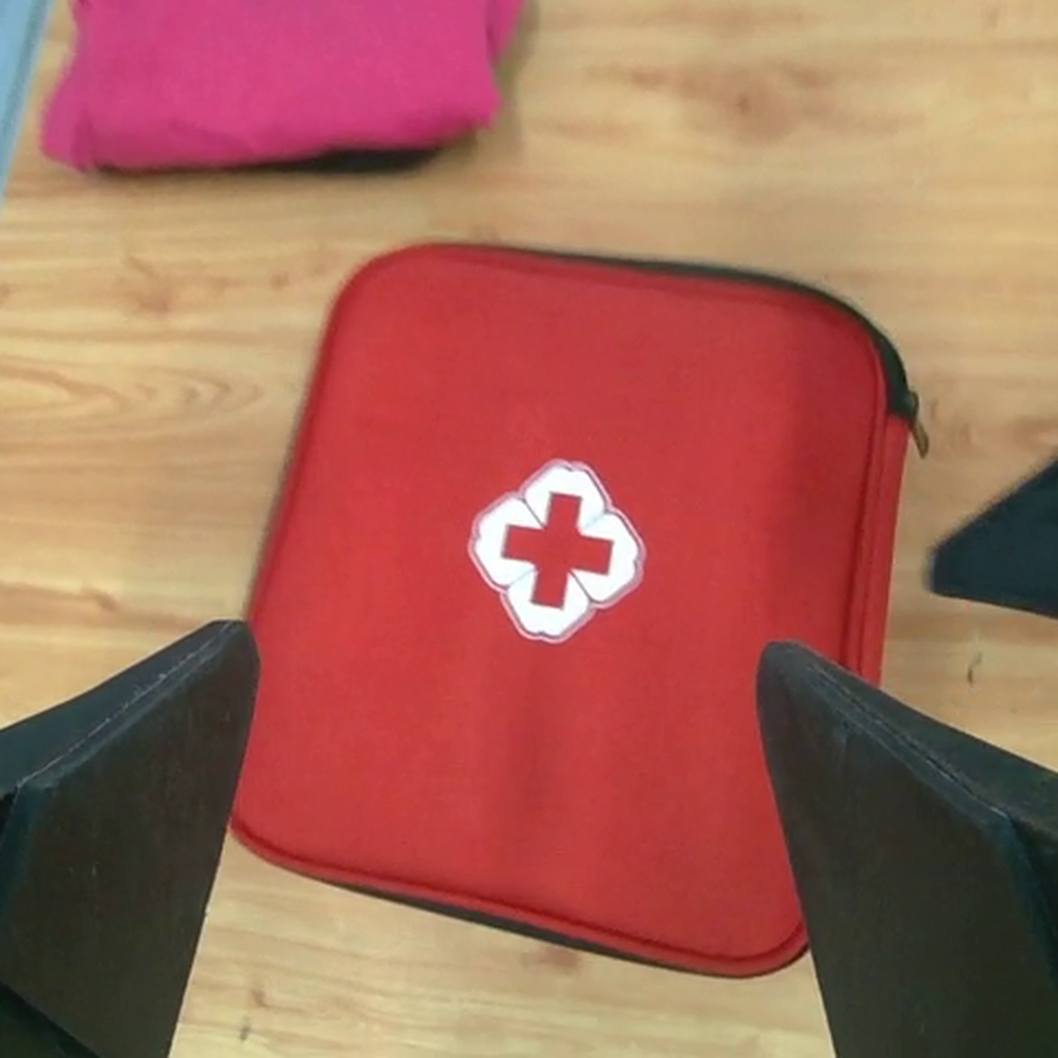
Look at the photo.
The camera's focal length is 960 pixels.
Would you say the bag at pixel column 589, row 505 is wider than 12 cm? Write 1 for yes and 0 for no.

1

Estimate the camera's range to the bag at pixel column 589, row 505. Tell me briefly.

34.5 cm or so.

